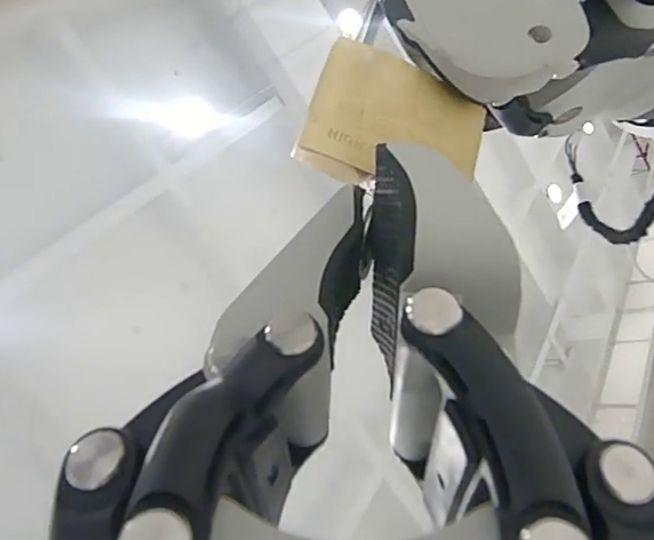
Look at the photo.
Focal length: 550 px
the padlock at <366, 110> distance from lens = 0.13 m
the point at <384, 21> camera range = 0.14 m
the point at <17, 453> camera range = 2.34 m
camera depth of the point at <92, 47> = 2.67 m
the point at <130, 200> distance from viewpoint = 2.70 m
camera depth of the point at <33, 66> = 2.48 m
